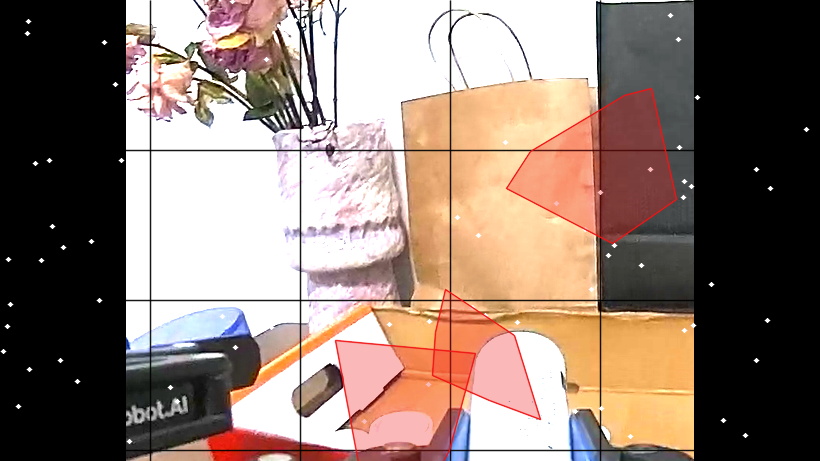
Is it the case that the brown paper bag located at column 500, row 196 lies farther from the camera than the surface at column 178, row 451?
Yes.

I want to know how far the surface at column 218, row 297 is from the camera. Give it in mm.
It's 843 millimetres away.

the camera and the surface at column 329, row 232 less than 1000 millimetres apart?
Yes.

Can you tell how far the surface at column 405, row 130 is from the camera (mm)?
Somewhere near 611 millimetres.

